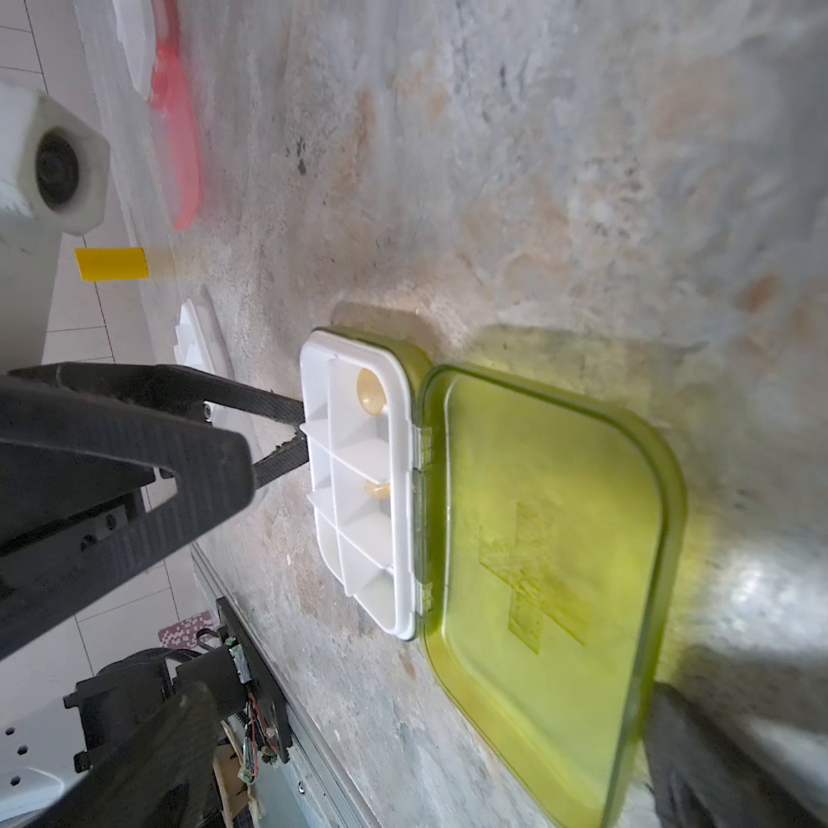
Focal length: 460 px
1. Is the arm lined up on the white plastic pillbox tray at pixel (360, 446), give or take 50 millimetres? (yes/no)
yes
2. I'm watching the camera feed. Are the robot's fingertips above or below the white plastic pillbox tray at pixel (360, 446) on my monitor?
Below.
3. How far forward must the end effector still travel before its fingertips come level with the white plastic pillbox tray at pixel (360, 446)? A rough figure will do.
About 8 centimetres.
